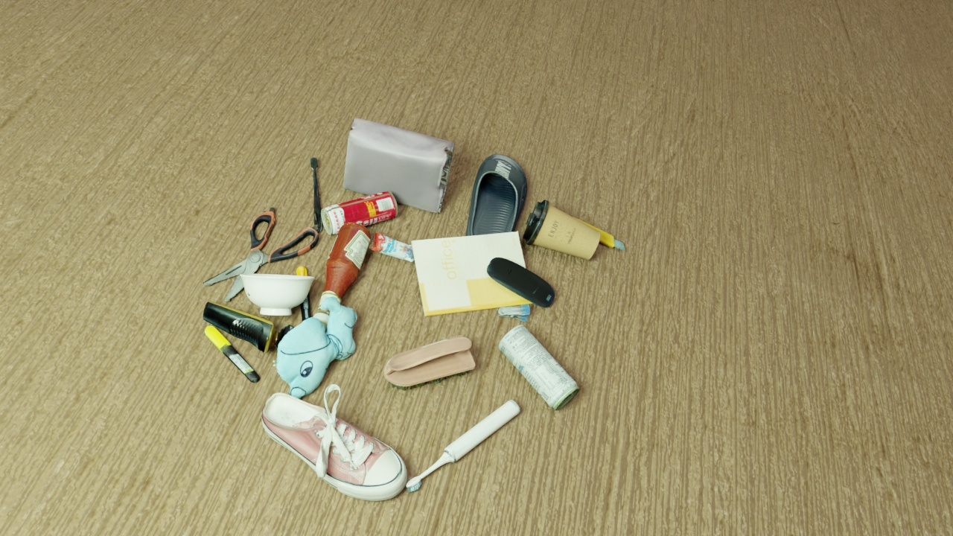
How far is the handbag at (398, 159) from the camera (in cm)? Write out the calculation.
Opposite edges: (346, 152), (448, 178)
Real span across the view: about 20.1 cm
Span in pixels = sqrt((448 - 346)^2 + (178 - 152)^2) = 105 px
Focal length: about 680 px
Distance from the camera = focal length * real span / span in pixels = 680 * 20.1 / 105 = 130.2 cm
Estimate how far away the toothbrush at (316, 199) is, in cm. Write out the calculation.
Opposite edges: (314, 157), (318, 232)
Real span across the view: about 14.4 cm
Span in pixels = sqrt((318 - 314)^2 + (232 - 157)^2) = 75 px
Distance from the camera = focal length * real span / span in pixels = 680 * 14.4 / 75 = 130.6 cm
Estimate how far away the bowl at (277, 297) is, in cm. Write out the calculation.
Opposite edges: (241, 279), (313, 281)
Real span across the view: about 11.8 cm
Span in pixels = sqrt((313 - 241)^2 + (281 - 279)^2) = 72 px
Distance from the camera = focal length * real span / span in pixels = 680 * 11.8 / 72 = 111.4 cm
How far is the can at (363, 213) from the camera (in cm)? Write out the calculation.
Opposite edges: (321, 223), (396, 202)
Real span across the view: about 14.5 cm
Span in pixels = sqrt((396 - 321)^2 + (223 - 202)^2) = 78 px
Distance from the camera = focal length * real span / span in pixels = 680 * 14.5 / 78 = 126.4 cm
